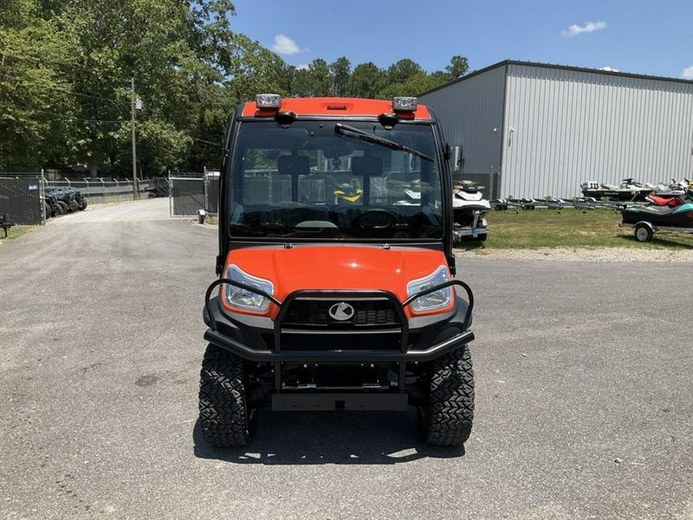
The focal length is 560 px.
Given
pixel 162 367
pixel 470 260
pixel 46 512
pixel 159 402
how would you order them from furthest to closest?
pixel 470 260 → pixel 162 367 → pixel 159 402 → pixel 46 512

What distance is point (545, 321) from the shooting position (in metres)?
6.98

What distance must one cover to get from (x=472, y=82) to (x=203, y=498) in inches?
1146

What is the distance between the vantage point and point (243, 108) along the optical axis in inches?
164

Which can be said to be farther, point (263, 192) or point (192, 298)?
point (192, 298)

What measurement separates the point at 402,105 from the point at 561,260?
941 cm

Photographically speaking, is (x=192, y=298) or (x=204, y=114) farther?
(x=204, y=114)

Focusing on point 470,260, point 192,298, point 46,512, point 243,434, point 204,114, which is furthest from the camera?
point 204,114

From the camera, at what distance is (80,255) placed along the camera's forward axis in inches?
511

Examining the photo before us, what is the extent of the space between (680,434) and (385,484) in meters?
2.19

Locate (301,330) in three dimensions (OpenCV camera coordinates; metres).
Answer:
(-0.26, 0.41, 3.26)

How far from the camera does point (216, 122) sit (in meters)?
56.0

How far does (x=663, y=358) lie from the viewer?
5.53 meters

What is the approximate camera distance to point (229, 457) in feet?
11.6

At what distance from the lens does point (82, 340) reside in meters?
6.07

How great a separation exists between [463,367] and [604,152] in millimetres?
28348

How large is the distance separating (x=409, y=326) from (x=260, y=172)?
1.62 meters

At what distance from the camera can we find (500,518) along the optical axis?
115 inches

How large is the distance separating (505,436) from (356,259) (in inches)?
63.5

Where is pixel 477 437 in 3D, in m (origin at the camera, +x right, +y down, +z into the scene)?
(0.90, 1.22, 3.82)

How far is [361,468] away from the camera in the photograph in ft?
11.3

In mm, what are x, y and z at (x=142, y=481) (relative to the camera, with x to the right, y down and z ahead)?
(-1188, 1284, 3234)

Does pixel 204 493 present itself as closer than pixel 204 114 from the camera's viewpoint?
Yes
